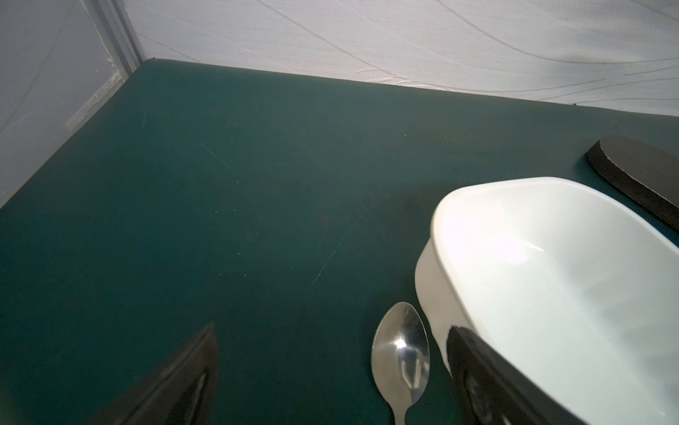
<question>Let me know the depth of the storage box at (551, 279). Report lengths in cm. Answer in a sentence.</question>
<answer>Relative to the camera, the storage box at (551, 279) sits at a depth of 20.3 cm.</answer>
<question>The point at (466, 216) and the point at (441, 394): which is further from the camera? Answer in a sentence.</question>
<answer>Given the point at (466, 216) and the point at (441, 394), the farther one from the lens is the point at (466, 216).</answer>
<question>Find the distance between the metal spoon at (400, 350) and the camera. Report lengths in cm. Answer in a sentence.</question>
<answer>The scene depth at the metal spoon at (400, 350) is 14.3 cm.</answer>
<question>Between the storage box at (551, 279) and the metal spoon at (400, 350), what's the distance, in cm? Answer in a sentence.</question>
<answer>Going straight from the storage box at (551, 279) to the metal spoon at (400, 350) covers 15.8 cm.</answer>
